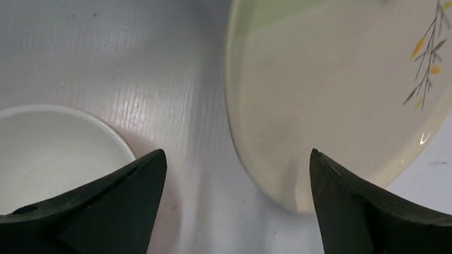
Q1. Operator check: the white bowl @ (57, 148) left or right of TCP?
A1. Left

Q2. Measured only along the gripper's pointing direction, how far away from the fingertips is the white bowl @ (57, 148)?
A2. Roughly 0.9 inches

